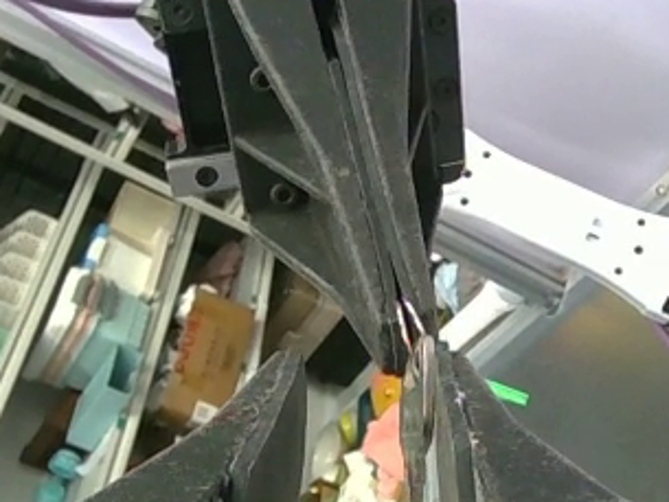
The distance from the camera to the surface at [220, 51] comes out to 0.20 meters.
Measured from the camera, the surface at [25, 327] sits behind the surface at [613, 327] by 1.49 meters.
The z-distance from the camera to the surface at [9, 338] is 2.26 meters.
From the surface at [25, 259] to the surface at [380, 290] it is 2.54 meters.
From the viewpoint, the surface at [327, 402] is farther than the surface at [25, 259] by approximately 0.51 meters.
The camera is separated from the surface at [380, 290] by 0.16 meters.
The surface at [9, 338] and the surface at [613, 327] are 1.82 meters apart.
